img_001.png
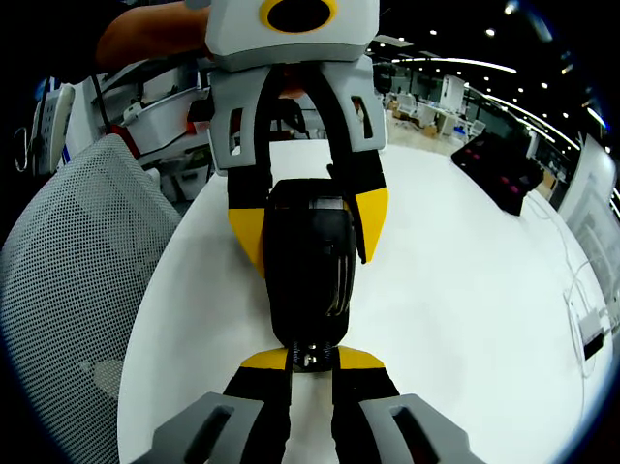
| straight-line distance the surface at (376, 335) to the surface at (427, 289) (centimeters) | 6.6 |
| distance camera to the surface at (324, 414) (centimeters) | 9.6 |
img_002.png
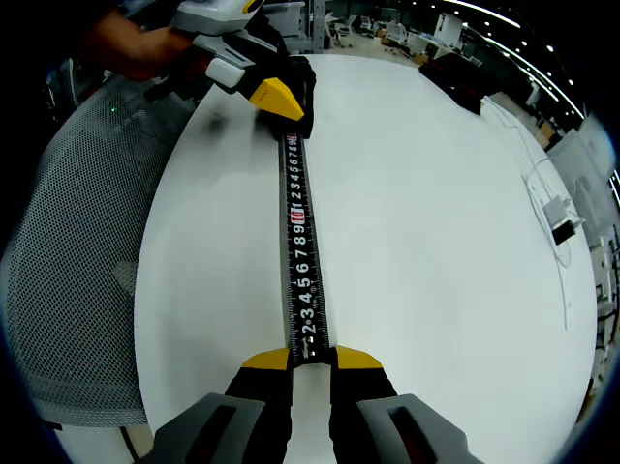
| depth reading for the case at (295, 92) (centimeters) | 16.6 |
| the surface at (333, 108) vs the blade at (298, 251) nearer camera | blade at (298, 251) |
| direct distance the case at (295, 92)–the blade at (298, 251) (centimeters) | 16.4 |
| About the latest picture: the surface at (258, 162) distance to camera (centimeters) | 18.2 |
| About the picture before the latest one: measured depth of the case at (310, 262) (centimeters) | 9.5 |
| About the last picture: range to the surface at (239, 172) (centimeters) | 17.8 |
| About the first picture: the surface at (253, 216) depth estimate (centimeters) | 10.9 |
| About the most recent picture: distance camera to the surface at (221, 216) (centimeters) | 16.1 |
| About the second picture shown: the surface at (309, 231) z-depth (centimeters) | 14.4 |
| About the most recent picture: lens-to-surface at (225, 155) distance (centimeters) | 18.7 |
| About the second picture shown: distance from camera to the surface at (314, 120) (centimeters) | 20.6 |
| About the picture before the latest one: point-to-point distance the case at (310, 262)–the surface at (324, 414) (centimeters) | 9.9 |
